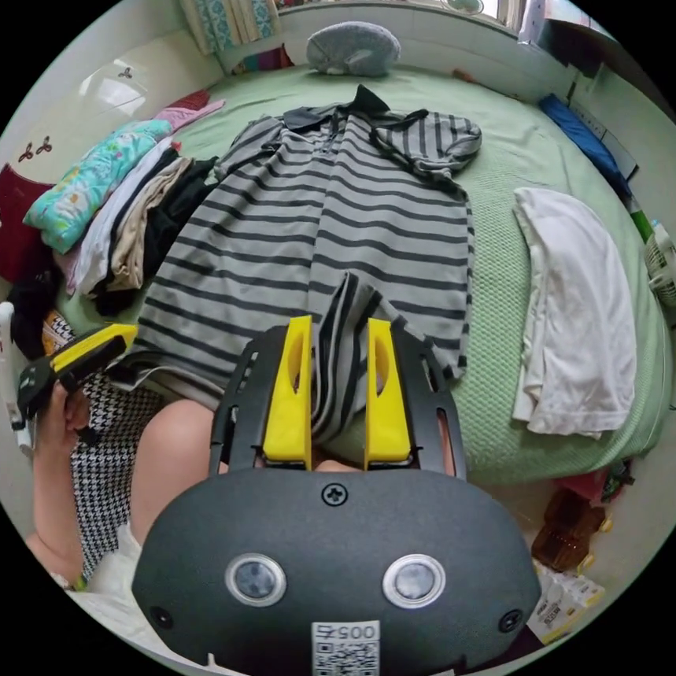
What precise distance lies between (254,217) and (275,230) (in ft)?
0.178

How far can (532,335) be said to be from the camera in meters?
0.199

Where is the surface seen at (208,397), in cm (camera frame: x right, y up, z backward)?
(-17.3, -8.1, -25.9)

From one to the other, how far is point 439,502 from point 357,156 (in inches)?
18.01

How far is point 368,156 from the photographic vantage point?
0.313 metres

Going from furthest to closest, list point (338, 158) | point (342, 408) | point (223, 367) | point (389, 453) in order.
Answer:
point (338, 158), point (223, 367), point (342, 408), point (389, 453)

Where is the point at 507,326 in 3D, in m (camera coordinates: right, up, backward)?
(0.206, 0.012, -0.219)

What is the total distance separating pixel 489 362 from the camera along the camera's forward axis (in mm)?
213

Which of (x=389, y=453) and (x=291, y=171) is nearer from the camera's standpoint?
(x=389, y=453)

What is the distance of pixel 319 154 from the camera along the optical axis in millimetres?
323

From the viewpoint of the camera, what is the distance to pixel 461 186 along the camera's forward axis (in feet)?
0.841

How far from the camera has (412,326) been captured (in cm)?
23.8

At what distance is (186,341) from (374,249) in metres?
0.298

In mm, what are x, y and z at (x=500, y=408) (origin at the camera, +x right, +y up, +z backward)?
(183, -82, -200)

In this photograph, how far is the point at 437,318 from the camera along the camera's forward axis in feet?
0.773

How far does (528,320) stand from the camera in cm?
20.6

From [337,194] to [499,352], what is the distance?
31.8cm

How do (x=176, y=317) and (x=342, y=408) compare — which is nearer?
(x=342, y=408)

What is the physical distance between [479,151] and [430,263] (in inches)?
13.99

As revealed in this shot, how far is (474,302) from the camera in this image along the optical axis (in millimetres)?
233

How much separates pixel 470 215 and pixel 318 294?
0.809 ft

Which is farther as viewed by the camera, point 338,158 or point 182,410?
point 338,158

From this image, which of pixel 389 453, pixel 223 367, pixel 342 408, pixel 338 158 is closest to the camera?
pixel 389 453
